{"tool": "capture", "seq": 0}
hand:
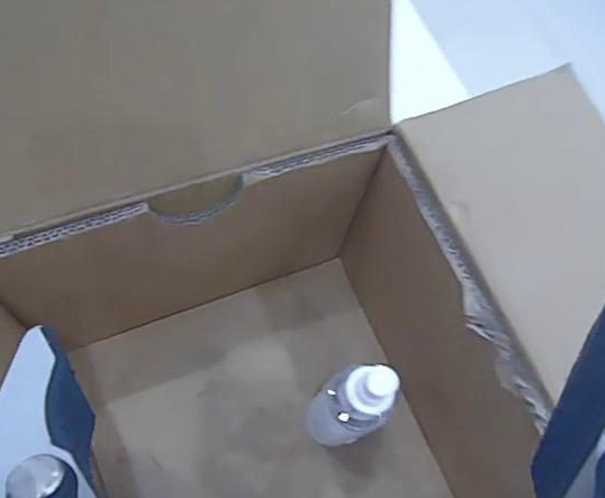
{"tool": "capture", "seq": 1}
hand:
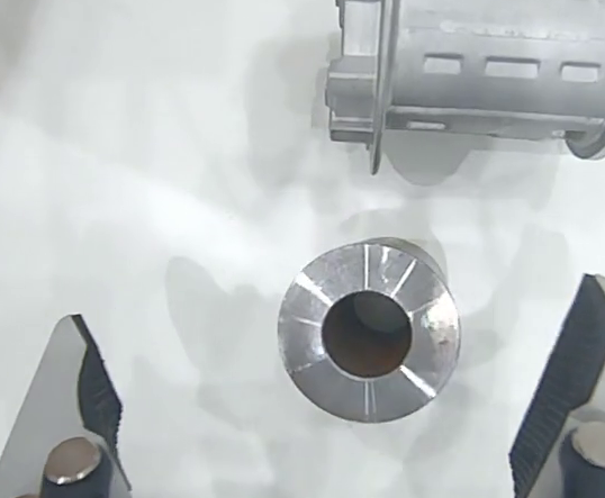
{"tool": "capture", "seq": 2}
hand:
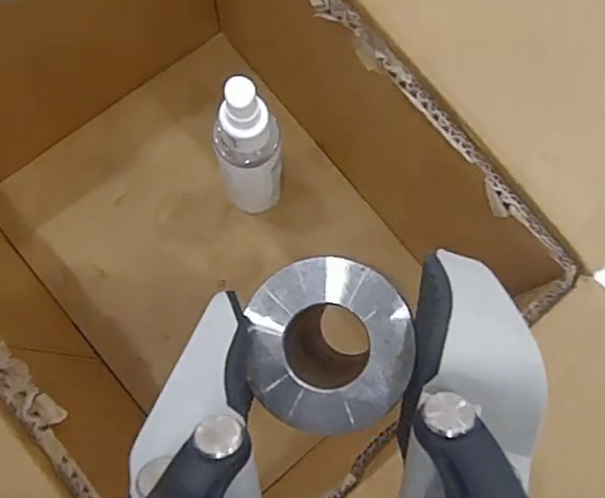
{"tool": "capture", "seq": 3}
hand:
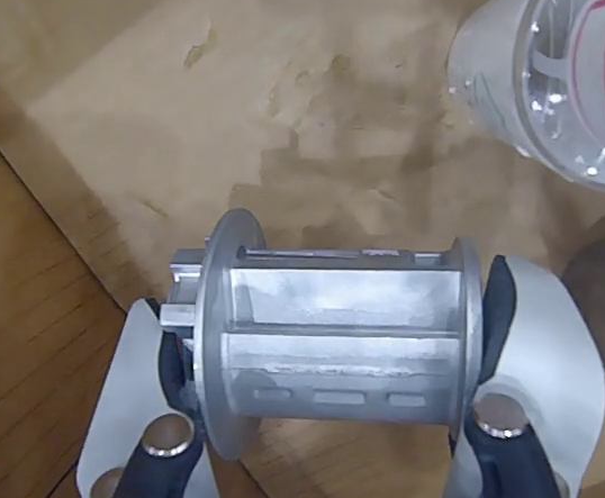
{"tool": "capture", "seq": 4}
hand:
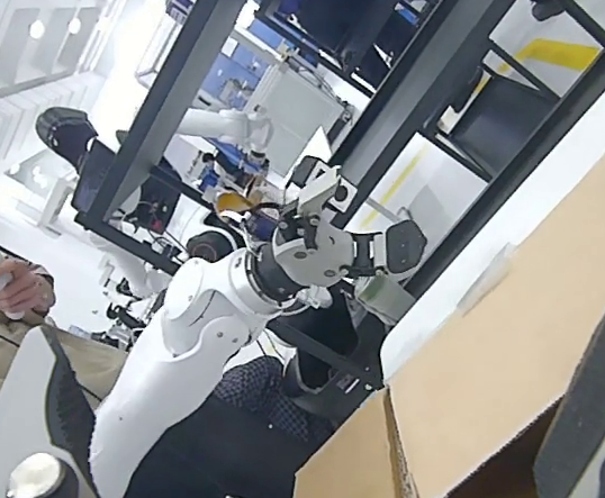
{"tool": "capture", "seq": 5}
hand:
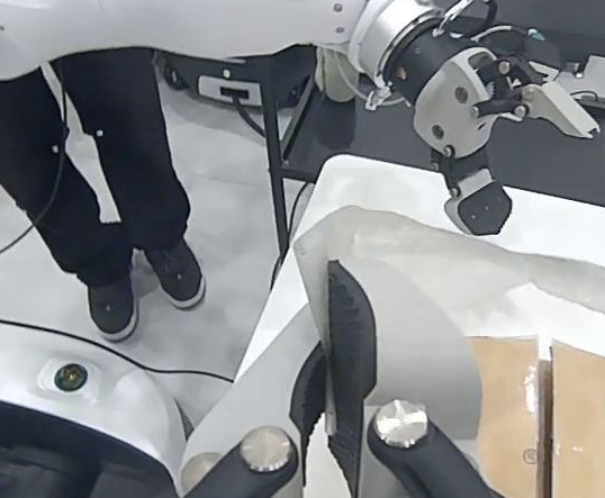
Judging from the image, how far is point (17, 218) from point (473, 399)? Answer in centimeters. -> 139.4
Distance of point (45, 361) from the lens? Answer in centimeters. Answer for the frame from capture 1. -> 10.6
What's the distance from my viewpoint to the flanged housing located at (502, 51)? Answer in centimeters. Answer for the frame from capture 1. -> 10.2
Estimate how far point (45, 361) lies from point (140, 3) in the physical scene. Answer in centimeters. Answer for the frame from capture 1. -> 11.4
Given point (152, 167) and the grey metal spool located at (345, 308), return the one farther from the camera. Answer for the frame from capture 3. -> point (152, 167)
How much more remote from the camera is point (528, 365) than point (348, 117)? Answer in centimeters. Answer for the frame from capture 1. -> 3.9
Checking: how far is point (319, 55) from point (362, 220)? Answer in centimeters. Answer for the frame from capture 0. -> 13.5
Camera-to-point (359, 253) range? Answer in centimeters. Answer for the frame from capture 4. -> 50.6
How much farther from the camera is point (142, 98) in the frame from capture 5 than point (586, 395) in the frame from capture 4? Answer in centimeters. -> 75.1
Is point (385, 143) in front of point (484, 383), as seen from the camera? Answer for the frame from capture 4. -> no
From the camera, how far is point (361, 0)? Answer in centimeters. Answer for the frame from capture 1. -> 10.9
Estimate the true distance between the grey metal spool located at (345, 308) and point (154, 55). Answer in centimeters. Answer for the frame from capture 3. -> 12.0
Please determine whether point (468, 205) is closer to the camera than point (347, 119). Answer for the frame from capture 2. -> yes
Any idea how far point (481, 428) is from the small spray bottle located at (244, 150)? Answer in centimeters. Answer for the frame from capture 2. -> 25.2
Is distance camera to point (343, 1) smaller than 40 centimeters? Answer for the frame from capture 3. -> yes
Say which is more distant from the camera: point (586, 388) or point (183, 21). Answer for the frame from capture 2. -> point (183, 21)
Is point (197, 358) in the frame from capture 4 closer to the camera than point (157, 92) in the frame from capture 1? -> no
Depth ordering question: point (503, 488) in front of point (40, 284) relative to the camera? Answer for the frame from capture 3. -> yes
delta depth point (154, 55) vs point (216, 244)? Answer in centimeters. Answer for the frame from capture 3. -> 7.2
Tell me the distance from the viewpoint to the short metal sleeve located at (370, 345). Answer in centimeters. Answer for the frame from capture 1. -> 11.9
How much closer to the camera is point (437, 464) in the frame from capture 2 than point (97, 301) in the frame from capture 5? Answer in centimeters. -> 98.9
